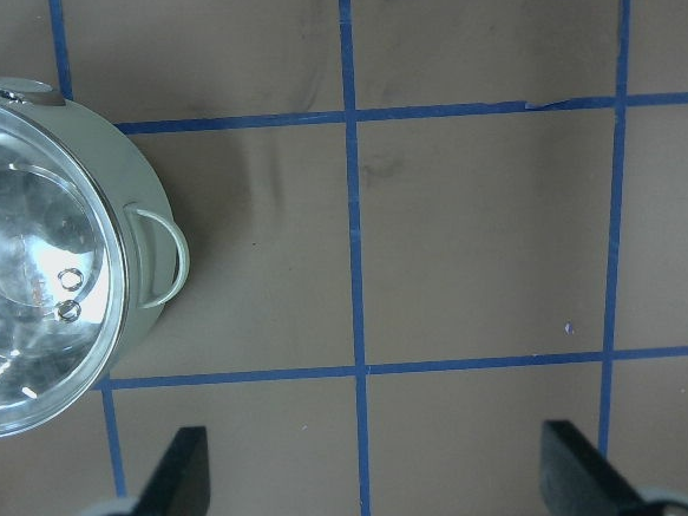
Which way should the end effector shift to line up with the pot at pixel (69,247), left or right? Left
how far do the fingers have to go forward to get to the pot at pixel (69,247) 27.9cm
